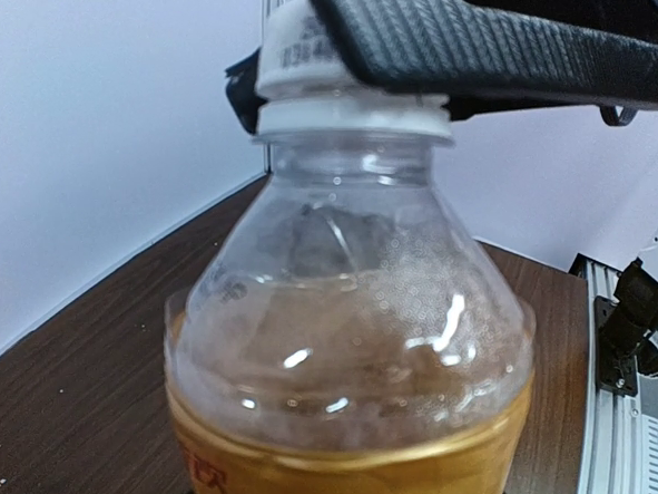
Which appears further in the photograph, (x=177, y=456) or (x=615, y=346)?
(x=615, y=346)

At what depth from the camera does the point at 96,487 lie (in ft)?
0.897

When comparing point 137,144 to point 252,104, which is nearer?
point 252,104

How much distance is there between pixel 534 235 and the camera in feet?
2.138

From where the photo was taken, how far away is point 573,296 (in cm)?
53.6

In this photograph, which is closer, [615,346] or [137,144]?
[615,346]

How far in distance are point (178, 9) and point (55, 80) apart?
245mm

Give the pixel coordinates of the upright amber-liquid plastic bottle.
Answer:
(344,344)

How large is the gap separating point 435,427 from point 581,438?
1.460ft

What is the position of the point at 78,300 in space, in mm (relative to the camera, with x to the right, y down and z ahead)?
(-384, 79, 483)

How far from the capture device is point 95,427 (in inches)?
12.91

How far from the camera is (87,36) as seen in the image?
396 mm

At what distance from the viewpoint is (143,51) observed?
1.600 ft

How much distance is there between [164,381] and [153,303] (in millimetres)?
140

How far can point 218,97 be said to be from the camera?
67.1 cm

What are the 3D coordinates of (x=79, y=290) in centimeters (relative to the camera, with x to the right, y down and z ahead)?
(-39.6, 6.6, 50.3)

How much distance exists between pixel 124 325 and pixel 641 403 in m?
0.719

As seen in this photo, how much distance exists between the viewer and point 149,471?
30.0 centimetres
